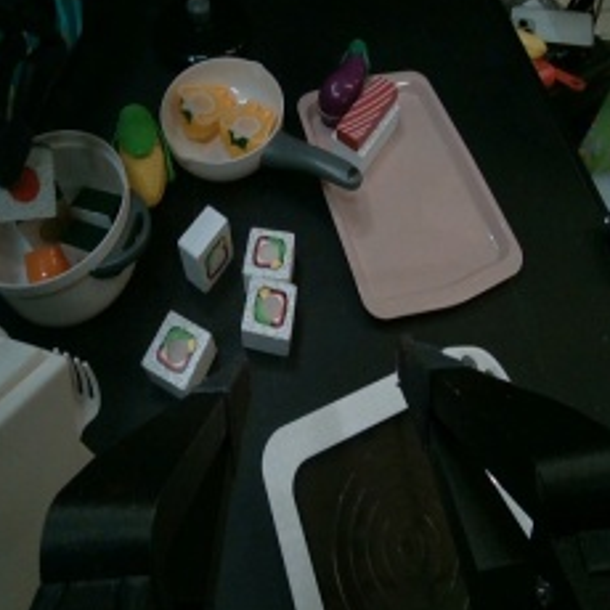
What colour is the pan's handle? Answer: The pan's handle is dark grey.
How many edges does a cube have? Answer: A cube has 12 edges.
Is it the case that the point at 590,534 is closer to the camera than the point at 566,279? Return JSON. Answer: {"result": true}
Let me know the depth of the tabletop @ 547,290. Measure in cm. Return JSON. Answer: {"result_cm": 38.2}
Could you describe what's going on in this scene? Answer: A dark gripper reaches over a black surface scattered with toy food and play kitchenware. There are white blocks with sushi-like designs, a small pan and a pot holding toy food, a toy corn cob, and a pink tray with a toy eggplant and a striped red piece at one end. A white-rimmed object with a dark middle sits near the gripper.
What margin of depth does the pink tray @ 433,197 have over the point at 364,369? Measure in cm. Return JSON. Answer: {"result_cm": 7.2}
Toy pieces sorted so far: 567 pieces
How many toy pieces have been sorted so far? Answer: So far, 567 pieces have been sorted.
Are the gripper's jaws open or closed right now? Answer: They are open.
